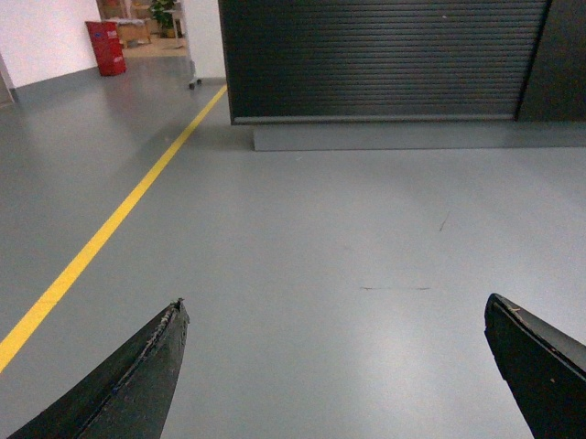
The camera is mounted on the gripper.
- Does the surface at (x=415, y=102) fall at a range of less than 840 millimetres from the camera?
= nope
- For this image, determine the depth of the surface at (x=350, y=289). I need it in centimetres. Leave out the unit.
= 98.6
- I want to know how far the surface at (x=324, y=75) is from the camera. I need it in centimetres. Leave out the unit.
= 162.9
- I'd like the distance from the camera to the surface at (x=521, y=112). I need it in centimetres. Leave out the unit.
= 169.8
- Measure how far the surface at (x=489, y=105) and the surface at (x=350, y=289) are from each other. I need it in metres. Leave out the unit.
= 1.259
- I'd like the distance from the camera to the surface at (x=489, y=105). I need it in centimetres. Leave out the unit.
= 169.9
